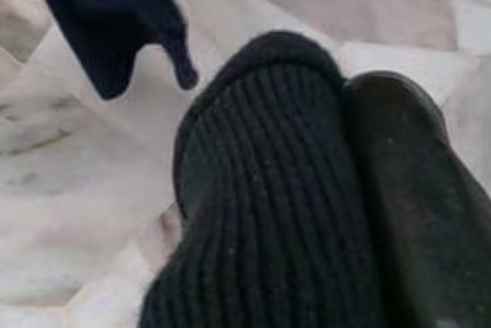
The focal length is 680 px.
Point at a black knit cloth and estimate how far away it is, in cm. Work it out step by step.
Location: (267, 256)
Opposite edges: (169, 261), (373, 257)
Apparent size = √((373 - 169)² + (261 - 257)²) = 204 px
True size ≈ 1.9 cm
Distance = focal length · true size / apparent size = 680 · 1.9 / 204 = 6.3 cm
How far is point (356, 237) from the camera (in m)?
0.064
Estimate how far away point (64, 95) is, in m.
0.988
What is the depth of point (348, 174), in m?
0.069
